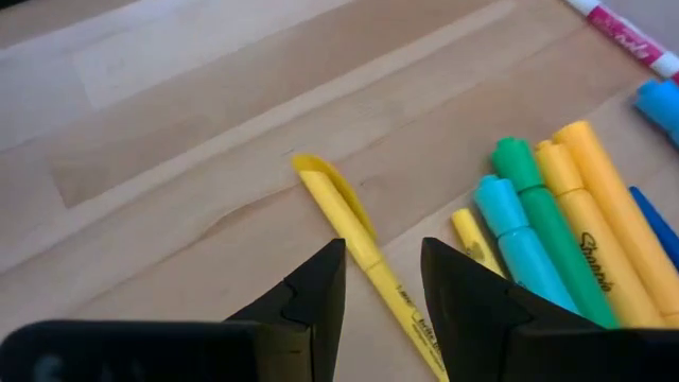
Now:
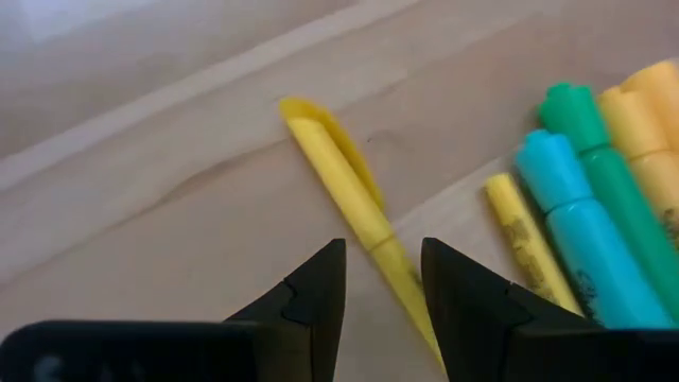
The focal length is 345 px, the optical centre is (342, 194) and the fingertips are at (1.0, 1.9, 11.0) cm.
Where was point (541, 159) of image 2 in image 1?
[492, 197]
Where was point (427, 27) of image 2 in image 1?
[403, 91]
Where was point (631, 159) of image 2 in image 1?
[557, 196]
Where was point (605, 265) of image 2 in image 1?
[539, 278]
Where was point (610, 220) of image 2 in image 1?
[542, 243]
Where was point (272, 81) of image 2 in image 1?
[283, 138]
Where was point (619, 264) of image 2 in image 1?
[547, 276]
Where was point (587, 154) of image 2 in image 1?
[524, 193]
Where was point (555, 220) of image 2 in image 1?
[503, 244]
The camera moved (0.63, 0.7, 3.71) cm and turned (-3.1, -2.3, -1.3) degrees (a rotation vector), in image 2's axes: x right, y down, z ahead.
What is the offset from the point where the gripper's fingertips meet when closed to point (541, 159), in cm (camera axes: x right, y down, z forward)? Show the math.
Same point in image 1: (492, 197)
Lens distortion: small
Corrected for the turn = (492, 197) rotated by (3.1, 2.3, 1.3) degrees = (509, 182)
Shift in x = 509 - 541 = -32 px
Pixels from centre = 509 - 342 = 167 px
Depth = (focal length * move right - pixels from centre * move ahead) / shift = (345 * 0.63 - 167 * 3.71) / (-32) = (217.35 - 619.57) / (-32) = -402.22 / (-32) = 12.6 cm
Right of the camera = (x - centre x) * depth / focal length = (541 - 342) * 12.6 / 345 = 7.3 cm
Down from the camera = (y - centre y) * depth / focal length = (159 - 194) * 12.6 / 345 = -1.3 cm
From the fingertips = (right, down, depth) - fingertips = (7.3, -1.3, 12.6) - (1.0, 1.9, 11.0) = (6.3, -3.2, 1.6) cm
Is that point where the fingertips would close? no
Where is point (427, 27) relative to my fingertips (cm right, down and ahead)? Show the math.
Same point in image 1: (403, 91)
Lens distortion: small
Corrected for the turn = (403, 91) rotated by (3.1, 2.3, 1.3) degrees = (421, 71)
Shift in y = 71 - 27 = 44 px
Pixels from centre = 71 - 194 = -123 px
Depth = (focal length * move down - pixels from centre * move ahead) / shift = (345 * 0.7 - (-123) * 3.71) / 44 = (241.5 - (-456.33)) / 44 = 697.83 / 44 = 15.9 cm
Right of the camera = (x - centre x) * depth / focal length = (427 - 342) * 15.9 / 345 = 3.9 cm
Down from the camera = (y - centre y) * depth / focal length = (27 - 194) * 15.9 / 345 = -7.7 cm
From the fingertips = (right, down, depth) - fingertips = (3.9, -7.7, 15.9) - (1.0, 1.9, 11.0) = (2.9, -9.6, 4.9) cm
Is that point where the fingertips would close? no
